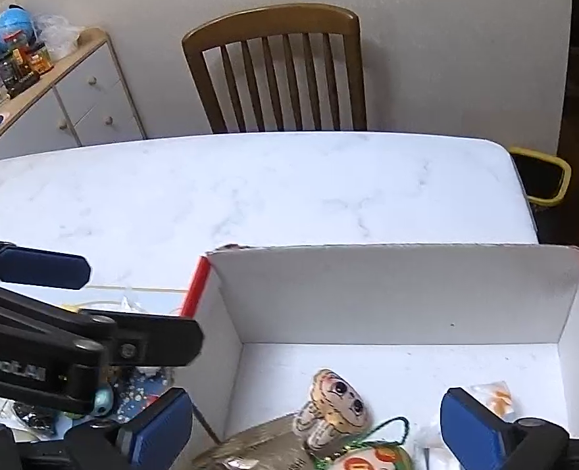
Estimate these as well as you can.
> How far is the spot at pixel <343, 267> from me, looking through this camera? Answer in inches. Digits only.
13.7
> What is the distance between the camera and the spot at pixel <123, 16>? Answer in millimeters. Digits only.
1289
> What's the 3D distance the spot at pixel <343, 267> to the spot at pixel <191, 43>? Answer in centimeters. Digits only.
101.6
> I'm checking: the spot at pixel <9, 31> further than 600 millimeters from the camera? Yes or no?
Yes
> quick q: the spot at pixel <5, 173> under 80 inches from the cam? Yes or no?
Yes
